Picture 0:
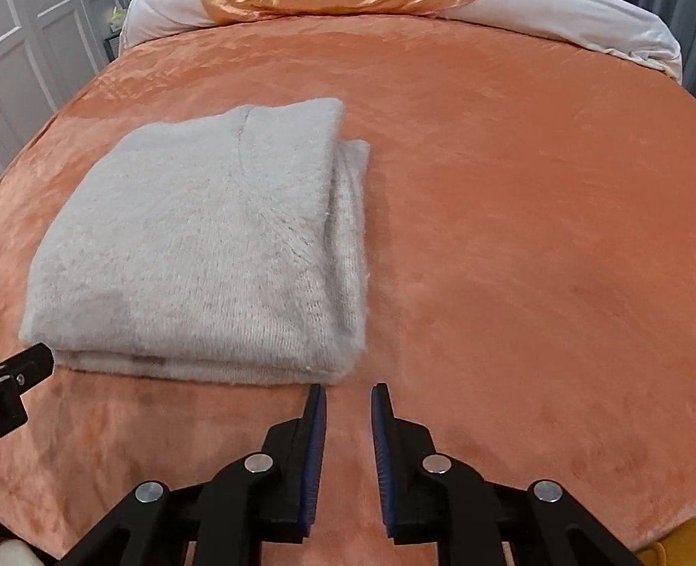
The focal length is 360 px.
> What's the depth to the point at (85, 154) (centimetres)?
41
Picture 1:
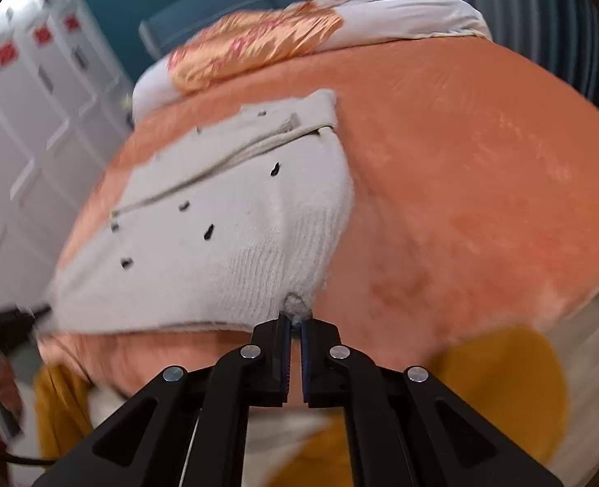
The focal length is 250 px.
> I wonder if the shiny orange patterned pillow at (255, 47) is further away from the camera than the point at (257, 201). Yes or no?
yes
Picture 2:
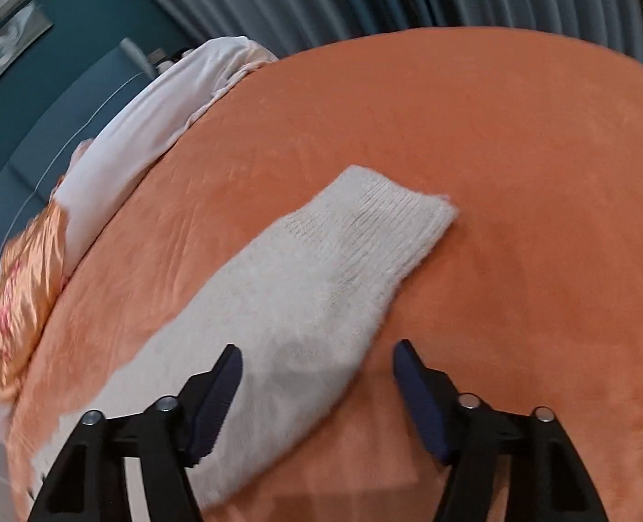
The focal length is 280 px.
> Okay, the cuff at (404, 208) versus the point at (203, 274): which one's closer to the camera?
cuff at (404, 208)
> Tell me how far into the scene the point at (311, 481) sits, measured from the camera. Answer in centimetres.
9
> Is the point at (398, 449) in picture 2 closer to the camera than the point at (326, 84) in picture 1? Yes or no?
yes
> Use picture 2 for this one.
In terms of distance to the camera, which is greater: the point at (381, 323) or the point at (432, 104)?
point at (432, 104)
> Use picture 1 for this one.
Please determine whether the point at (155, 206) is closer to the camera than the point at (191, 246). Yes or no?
no
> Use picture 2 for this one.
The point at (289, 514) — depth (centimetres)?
9
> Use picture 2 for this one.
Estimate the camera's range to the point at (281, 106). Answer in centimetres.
36
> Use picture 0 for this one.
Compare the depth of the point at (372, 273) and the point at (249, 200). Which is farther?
point at (372, 273)
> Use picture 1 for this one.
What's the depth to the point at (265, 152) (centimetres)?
38
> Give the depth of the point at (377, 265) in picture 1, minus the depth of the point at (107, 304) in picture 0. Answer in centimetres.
6
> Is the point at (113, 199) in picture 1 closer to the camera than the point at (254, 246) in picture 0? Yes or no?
no
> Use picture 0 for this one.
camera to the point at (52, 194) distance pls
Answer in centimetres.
36
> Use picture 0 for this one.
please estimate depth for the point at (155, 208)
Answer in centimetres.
22
